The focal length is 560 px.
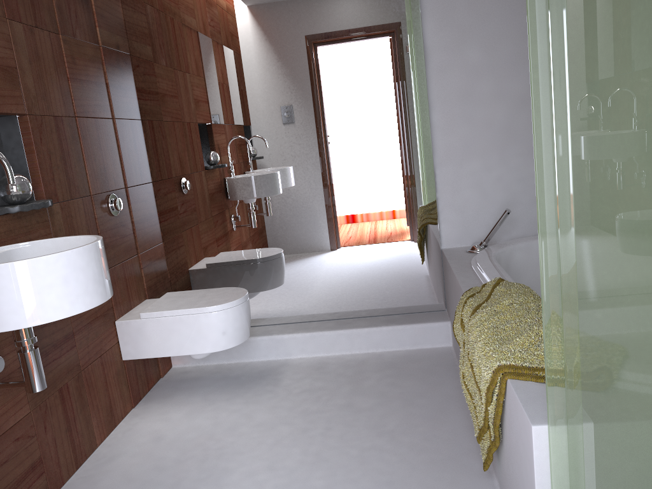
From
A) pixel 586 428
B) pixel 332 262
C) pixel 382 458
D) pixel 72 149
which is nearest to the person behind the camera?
pixel 586 428

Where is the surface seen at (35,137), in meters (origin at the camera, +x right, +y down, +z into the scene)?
(-1.03, -0.38, 1.99)

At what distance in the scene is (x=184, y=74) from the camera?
2799 mm

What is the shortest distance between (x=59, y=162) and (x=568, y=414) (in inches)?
75.1

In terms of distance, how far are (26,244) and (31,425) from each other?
0.59 meters

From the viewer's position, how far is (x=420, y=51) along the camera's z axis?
2673 mm

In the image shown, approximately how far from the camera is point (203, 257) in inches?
117

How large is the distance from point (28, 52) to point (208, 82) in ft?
3.06

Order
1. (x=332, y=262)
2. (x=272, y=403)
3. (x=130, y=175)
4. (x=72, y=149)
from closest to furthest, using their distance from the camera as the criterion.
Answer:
(x=72, y=149) → (x=272, y=403) → (x=130, y=175) → (x=332, y=262)

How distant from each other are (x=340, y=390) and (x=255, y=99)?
1451 millimetres

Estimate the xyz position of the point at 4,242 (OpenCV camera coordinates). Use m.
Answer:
(-1.01, -0.01, 1.78)

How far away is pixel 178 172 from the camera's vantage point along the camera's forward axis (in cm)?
290

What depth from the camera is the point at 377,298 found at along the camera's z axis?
293cm

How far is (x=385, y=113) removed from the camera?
2.74 m

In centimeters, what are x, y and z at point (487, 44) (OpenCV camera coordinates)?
(76, -94, 266)

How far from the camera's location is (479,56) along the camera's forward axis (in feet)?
8.76

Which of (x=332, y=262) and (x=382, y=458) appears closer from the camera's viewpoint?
(x=382, y=458)

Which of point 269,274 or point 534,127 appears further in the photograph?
point 269,274

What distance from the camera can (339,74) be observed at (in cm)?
273

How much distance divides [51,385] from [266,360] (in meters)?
1.14

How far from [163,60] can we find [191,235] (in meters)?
0.89

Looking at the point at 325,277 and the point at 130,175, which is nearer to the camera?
the point at 130,175

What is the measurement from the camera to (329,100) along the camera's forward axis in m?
2.76
